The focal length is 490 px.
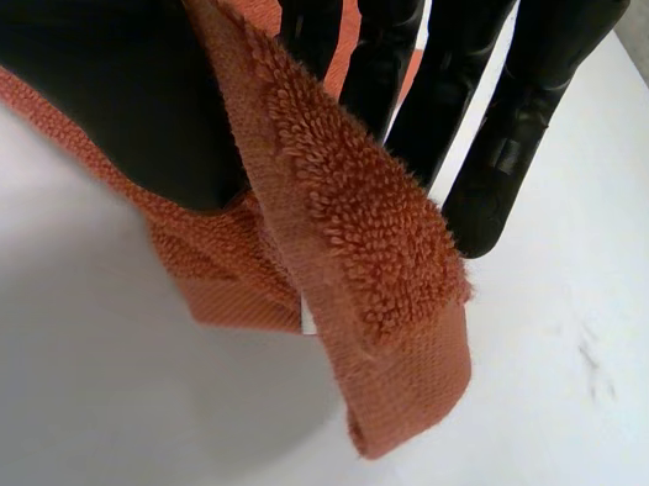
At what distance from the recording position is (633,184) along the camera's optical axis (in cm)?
40.9

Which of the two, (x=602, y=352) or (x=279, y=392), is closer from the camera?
(x=279, y=392)

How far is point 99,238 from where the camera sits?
0.156m

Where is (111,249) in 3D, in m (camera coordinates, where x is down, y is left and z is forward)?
(0.002, 0.069, 0.157)

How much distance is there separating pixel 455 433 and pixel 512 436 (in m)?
0.037

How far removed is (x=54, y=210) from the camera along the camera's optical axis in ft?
0.500

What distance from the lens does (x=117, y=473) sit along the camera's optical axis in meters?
0.136

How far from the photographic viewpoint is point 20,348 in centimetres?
13.4

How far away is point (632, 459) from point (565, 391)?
0.196 ft

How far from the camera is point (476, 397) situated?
0.722 ft

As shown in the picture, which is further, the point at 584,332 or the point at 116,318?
the point at 584,332

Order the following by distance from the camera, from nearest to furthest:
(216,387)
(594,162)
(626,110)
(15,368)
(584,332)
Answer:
(15,368), (216,387), (584,332), (594,162), (626,110)

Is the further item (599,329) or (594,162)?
(594,162)

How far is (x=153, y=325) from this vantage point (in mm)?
155

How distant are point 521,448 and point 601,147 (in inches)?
11.11

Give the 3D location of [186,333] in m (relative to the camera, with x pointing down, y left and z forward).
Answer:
(0.030, 0.045, 0.159)

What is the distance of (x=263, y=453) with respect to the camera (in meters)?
0.159

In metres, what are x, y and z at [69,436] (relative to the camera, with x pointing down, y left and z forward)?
(0.053, 0.070, 0.133)

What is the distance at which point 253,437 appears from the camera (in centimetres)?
15.9

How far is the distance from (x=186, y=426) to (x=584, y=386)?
22.0 centimetres

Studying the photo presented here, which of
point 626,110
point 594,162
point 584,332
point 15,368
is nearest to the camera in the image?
point 15,368

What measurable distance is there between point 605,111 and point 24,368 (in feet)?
1.567

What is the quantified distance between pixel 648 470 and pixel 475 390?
5.38 inches
